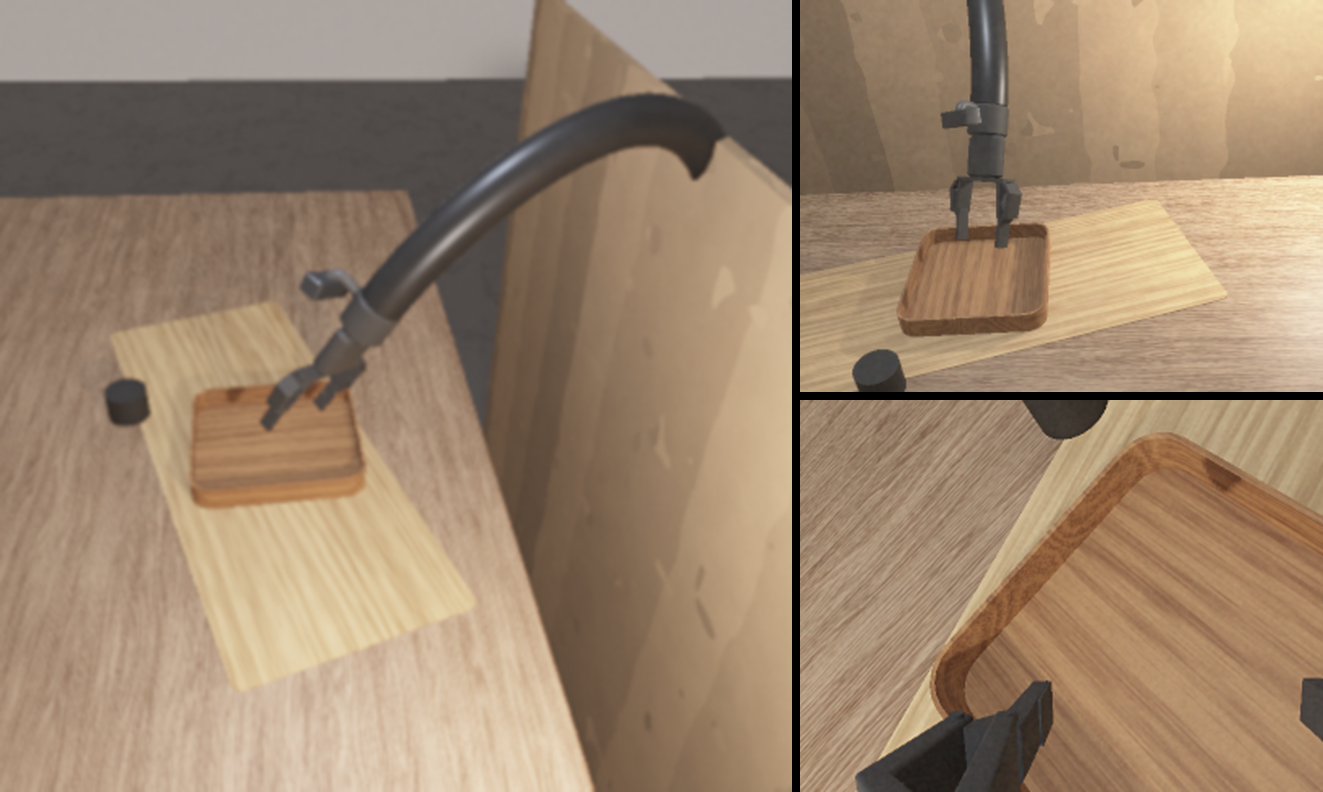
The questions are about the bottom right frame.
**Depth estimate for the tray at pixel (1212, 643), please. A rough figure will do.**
The tray at pixel (1212, 643) sits about 22 cm away.

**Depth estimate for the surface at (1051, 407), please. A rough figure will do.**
The surface at (1051, 407) sits about 30 cm away.

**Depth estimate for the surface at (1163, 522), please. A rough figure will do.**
The surface at (1163, 522) sits about 26 cm away.

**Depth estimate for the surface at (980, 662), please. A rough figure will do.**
The surface at (980, 662) sits about 28 cm away.

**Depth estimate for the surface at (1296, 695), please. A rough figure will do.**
The surface at (1296, 695) sits about 19 cm away.

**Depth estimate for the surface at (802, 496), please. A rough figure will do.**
The surface at (802, 496) sits about 45 cm away.

